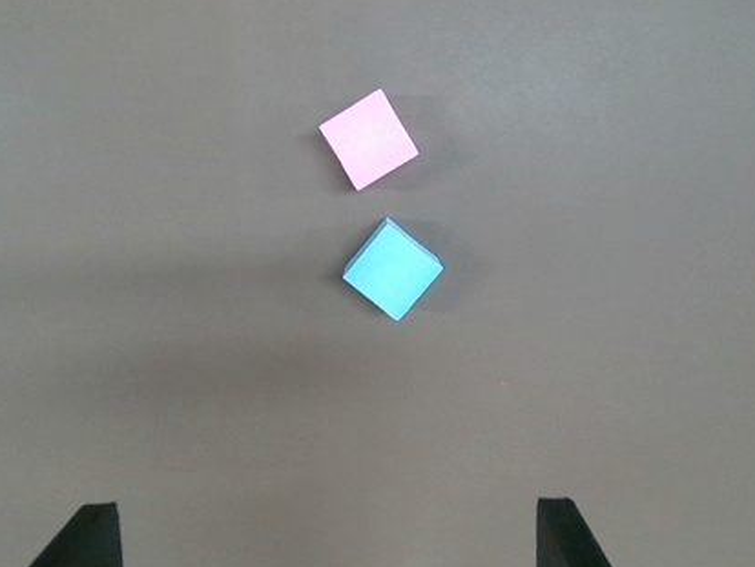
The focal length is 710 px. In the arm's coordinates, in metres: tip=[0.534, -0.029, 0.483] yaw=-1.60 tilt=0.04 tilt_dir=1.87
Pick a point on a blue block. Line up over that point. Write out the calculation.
Blue block: pixel (391, 270)
Where the gripper would land: (379, 261)
Offset right in the image ≈ 0.009 m
Offset up in the image ≈ -0.008 m
Image right, in the arm's axes = (cos(yaw), sin(yaw)) = (cos(-1.60), sin(-1.60)) = (-0.029, -1.000)
Image up, in the arm's axes = (-sin(yaw), cos(yaw)) = (1.000, -0.029)
Move = offset right × image right + offset up × image up = 0.009 × (-0.029, -1.000) + (-0.008) × (1.000, -0.029) = (-0.008, -0.009) m
Target = tip + move = (0.534, -0.029) + (-0.008, -0.009) = (0.526, -0.038) m
Length of the move = √((-0.008)² + (-0.009)²) = 0.012 m
Already lined up (within 0.02 m)? 0.012 < 0.02, so yes
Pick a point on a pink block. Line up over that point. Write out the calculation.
Pink block: pixel (369, 139)
Where the gripper would land: (379, 261)
Offset right in the image ≈ -0.007 m
Offset up in the image ≈ 0.100 m
Image right, in the arm's axes = (cos(yaw), sin(yaw)) = (cos(-1.60), sin(-1.60)) = (-0.029, -1.000)
Image up, in the arm's axes = (-sin(yaw), cos(yaw)) = (1.000, -0.029)
Move = offset right × image right + offset up × image up = -0.007 × (-0.029, -1.000) + 0.100 × (1.000, -0.029) = (0.100, 0.004) m
Target = tip + move = (0.534, -0.029) + (0.100, 0.004) = (0.634, -0.025) m
Length of the move = √(0.100² + 0.004²) = 0.100 m
Already lined up (within 0.02 m)? 0.100 ≥ 0.02, so no
